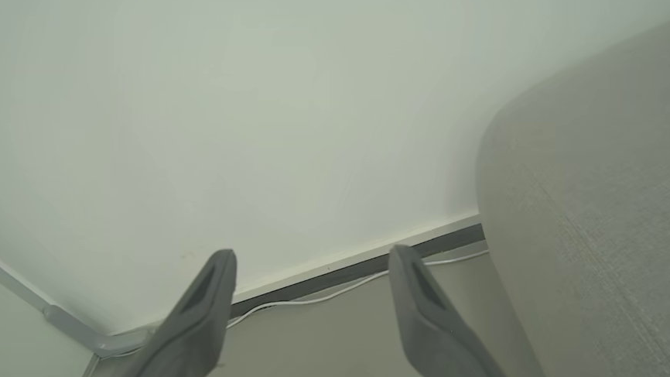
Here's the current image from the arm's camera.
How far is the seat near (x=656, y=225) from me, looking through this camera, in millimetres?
246
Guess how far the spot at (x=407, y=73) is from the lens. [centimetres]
59
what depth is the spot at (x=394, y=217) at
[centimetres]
75
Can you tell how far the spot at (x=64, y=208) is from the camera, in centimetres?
71
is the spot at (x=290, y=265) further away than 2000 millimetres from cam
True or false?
False
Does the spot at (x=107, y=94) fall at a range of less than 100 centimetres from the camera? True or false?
True
